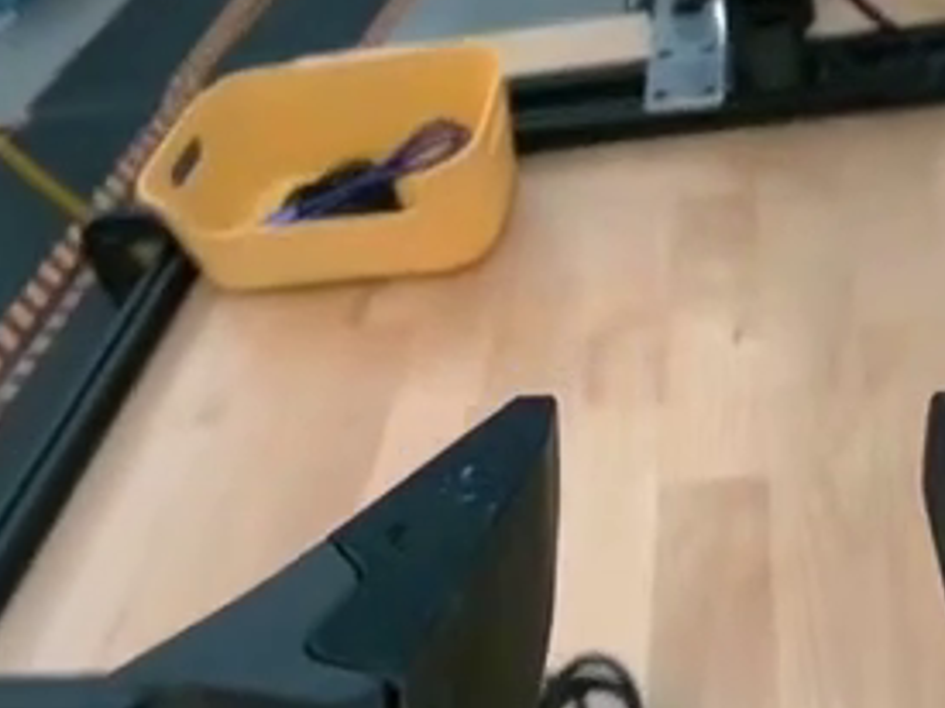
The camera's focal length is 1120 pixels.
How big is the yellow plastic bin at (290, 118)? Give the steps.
Actual size ≈ 21.5 cm
Edge pixels: (138, 187), (514, 151)
Apparent size = √((514 - 138)² + (187 - 151)²) = 378 px
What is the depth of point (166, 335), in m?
0.65
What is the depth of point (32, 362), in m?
2.07
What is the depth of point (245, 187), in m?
0.71
